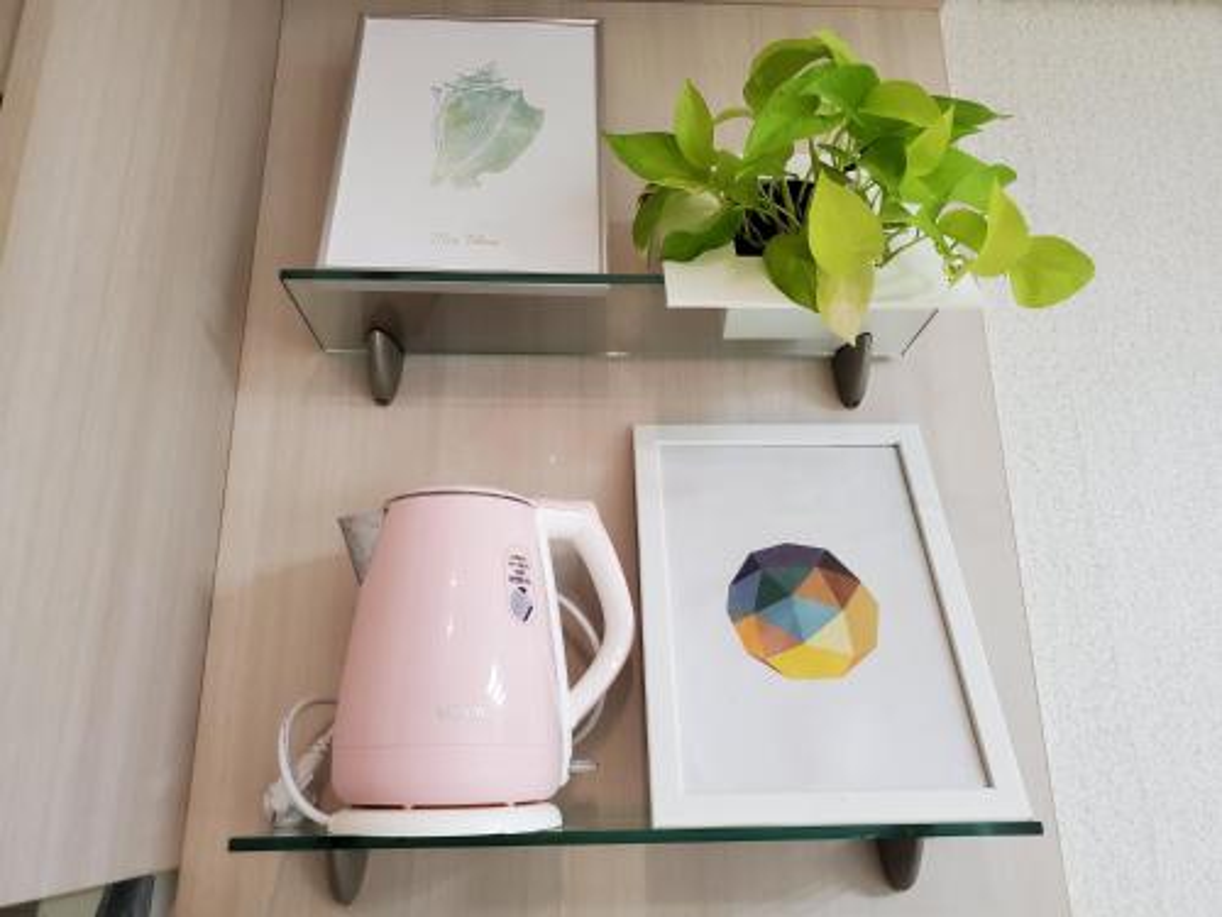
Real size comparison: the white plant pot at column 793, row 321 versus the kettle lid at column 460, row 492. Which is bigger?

The white plant pot

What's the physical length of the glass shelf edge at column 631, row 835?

Roughly 21.7 inches

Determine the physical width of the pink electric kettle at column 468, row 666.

Roughly 9.6 inches

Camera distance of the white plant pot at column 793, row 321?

Roughly 44.8 inches

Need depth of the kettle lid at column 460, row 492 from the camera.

Roughly 39.0 inches

